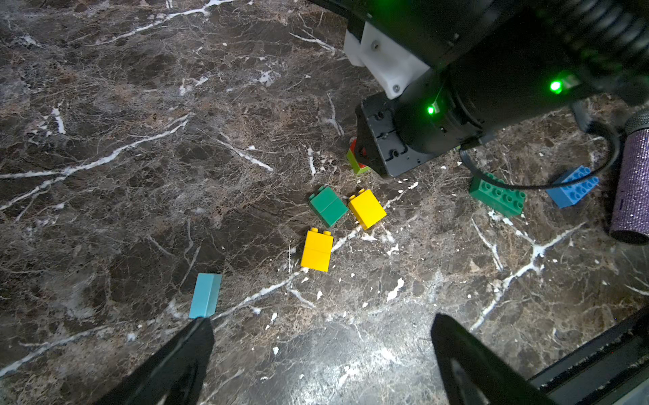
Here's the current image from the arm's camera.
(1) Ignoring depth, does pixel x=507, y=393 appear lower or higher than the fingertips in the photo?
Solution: In the photo, pixel x=507, y=393 appears lower than the fingertips.
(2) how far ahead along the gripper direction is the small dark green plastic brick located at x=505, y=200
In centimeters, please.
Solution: Roughly 20.9 cm.
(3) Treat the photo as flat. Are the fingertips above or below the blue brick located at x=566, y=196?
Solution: The fingertips appear below the blue brick located at x=566, y=196 in the photo.
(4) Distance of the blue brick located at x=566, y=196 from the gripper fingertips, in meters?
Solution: About 0.426 m from the blue brick located at x=566, y=196.
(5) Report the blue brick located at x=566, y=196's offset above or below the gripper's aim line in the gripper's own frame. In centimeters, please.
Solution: The up/down offset of the blue brick located at x=566, y=196 from the tool axis, in the tool frame, is 5.9 cm down.
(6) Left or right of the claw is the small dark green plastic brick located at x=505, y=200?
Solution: Right, no doubt.
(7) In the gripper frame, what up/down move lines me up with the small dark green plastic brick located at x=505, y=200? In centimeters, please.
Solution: The gripper's vertical error to the small dark green plastic brick located at x=505, y=200, expressed in its own frame, is 5.5 cm down.
